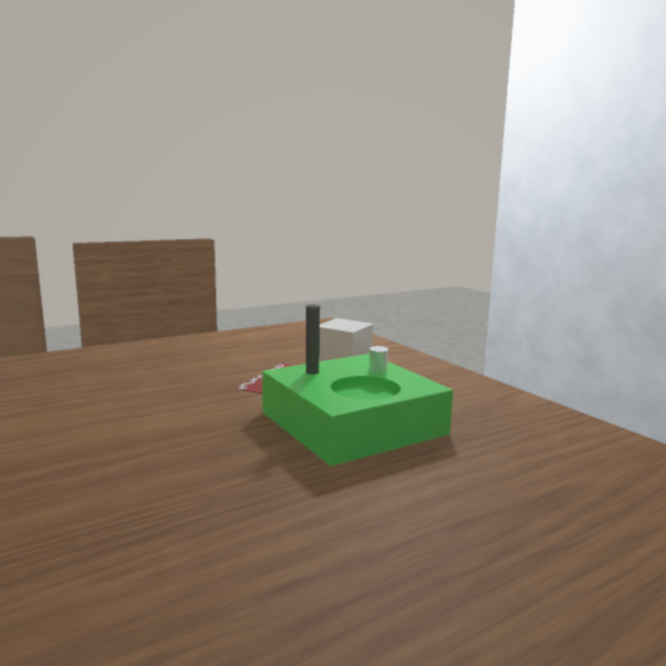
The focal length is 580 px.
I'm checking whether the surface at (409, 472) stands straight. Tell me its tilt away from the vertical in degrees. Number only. 90
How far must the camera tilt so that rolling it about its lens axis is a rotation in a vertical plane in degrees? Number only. 14
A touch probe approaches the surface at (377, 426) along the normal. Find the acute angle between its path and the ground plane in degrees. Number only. 0
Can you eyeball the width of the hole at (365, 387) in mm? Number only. 53
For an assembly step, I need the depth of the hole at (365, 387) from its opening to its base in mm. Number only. 8
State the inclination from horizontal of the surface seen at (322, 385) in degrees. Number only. 0
